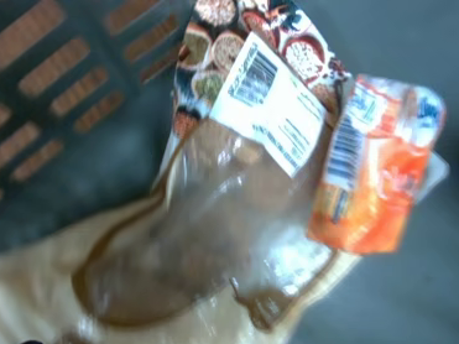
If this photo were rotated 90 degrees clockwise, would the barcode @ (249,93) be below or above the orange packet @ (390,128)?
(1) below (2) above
(2) above
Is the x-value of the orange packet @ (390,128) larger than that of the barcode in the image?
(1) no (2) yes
(2) yes
